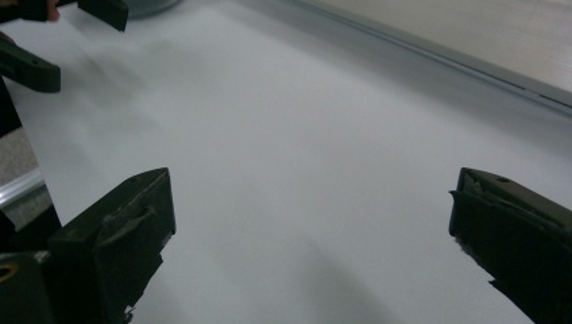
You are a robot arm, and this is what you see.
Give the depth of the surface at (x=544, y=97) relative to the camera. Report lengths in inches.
Depth: 8.4 inches.

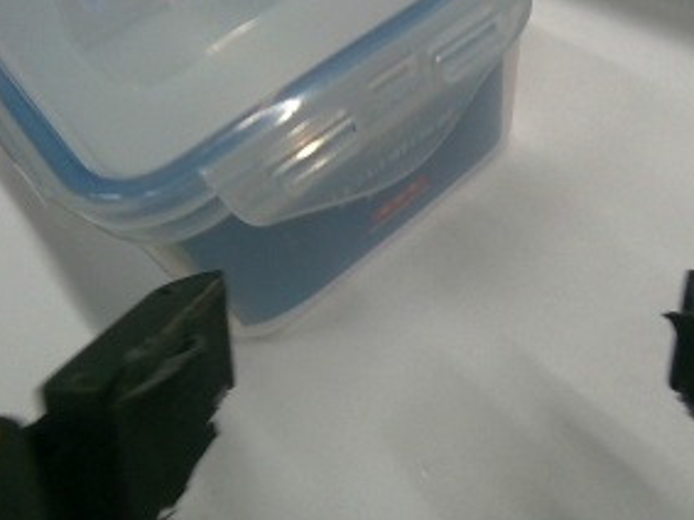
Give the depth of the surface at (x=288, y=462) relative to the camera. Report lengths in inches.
Depth: 5.3 inches.

